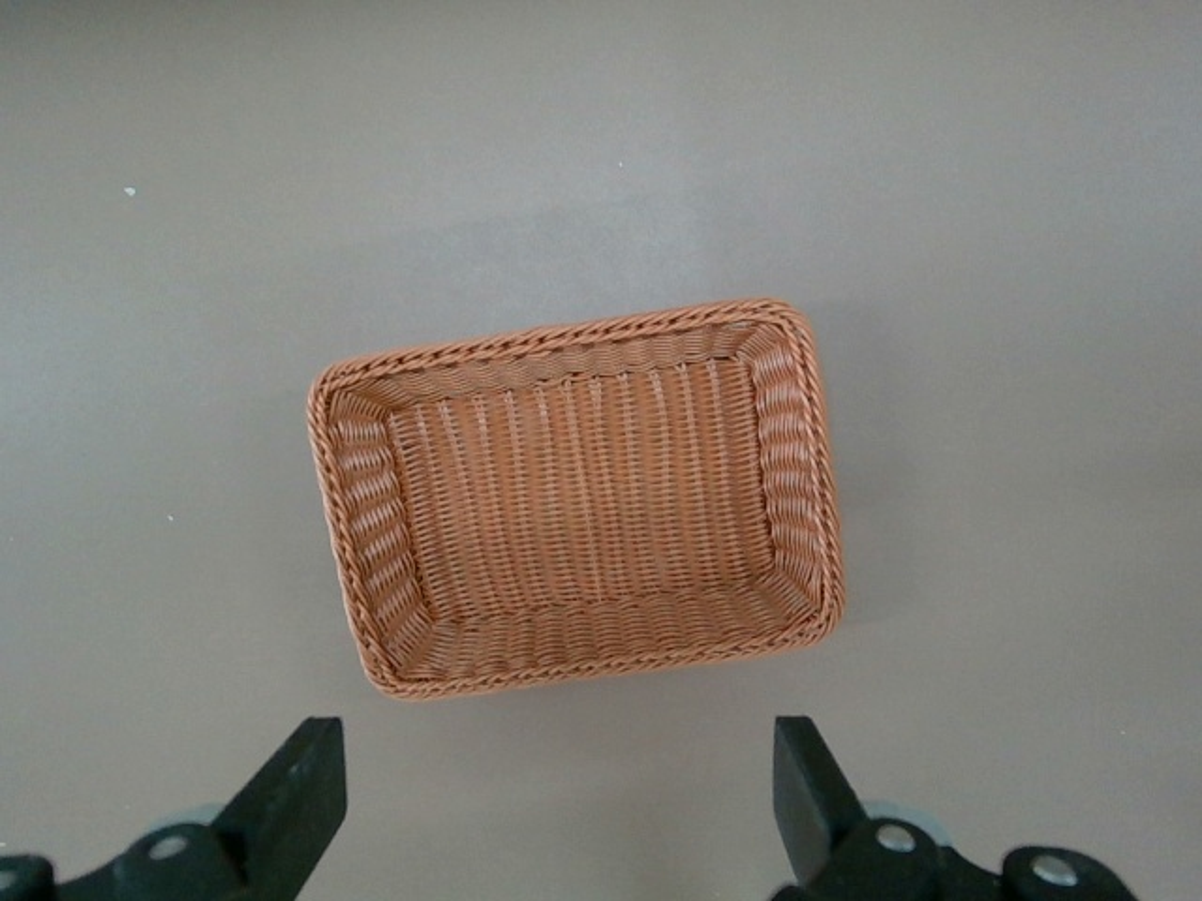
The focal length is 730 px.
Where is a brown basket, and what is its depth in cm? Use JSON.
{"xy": [594, 498], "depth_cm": 55.5}
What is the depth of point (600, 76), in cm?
52.0
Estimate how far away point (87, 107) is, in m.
0.526
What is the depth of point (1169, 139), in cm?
52.2
